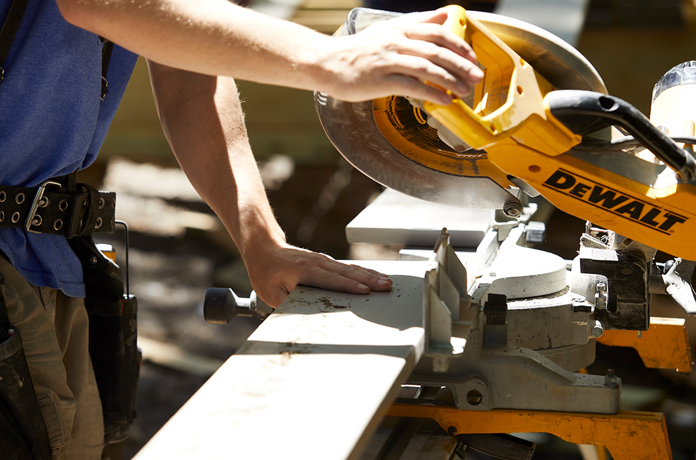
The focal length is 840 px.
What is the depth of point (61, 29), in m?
0.790
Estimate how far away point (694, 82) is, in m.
0.806
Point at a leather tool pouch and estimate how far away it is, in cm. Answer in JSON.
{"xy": [110, 338], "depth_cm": 97.2}
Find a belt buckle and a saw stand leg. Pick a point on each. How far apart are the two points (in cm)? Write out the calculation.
Belt buckle: at (36, 206), depth ≈ 82.0 cm
Saw stand leg: at (560, 424), depth ≈ 77.5 cm
Gap across the image ≈ 54.0 cm
Depth gap = 82.0 - 77.5 = 4.5 cm
Distance = sqrt(gap across the image^2 + depth gap^2) = sqrt(54.0^2 + 4.5^2) = 54.2 cm
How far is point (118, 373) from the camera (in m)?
0.976
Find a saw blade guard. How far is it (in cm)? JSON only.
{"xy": [433, 143], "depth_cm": 87.0}
